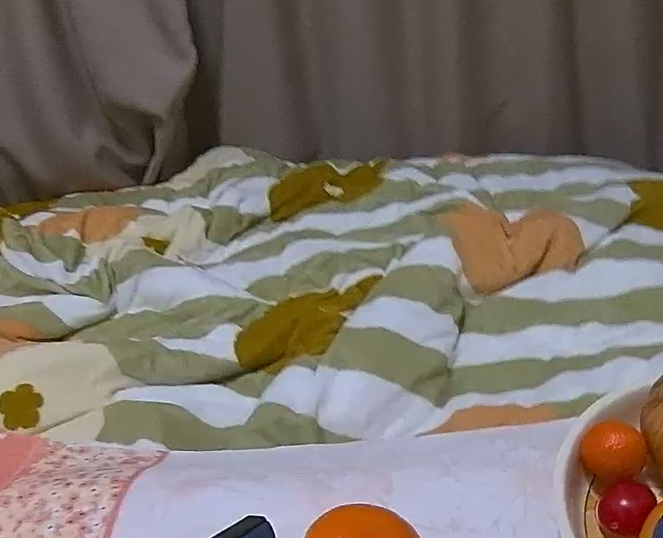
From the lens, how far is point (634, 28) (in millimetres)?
1229

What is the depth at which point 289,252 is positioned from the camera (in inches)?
38.73

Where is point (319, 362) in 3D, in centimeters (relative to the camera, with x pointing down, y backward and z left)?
(10.1, -67.2, 1.3)

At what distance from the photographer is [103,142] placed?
1.352m

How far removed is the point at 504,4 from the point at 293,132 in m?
0.551

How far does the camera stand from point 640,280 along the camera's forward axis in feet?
2.621

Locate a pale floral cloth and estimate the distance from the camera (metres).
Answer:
(497, 485), 0.326 metres

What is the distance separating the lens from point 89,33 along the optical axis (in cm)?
119.0

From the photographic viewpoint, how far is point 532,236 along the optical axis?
885mm

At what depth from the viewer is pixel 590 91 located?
4.432 ft

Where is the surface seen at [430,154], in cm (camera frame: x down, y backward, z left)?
(-26.8, -142.8, -22.2)

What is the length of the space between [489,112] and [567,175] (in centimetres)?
30.6

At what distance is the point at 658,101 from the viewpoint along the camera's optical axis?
128.2 centimetres

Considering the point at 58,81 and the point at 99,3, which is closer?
the point at 99,3

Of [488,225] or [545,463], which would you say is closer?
[545,463]

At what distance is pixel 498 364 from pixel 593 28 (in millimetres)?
950

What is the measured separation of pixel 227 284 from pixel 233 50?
0.643 meters

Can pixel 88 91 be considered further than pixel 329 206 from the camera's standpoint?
Yes
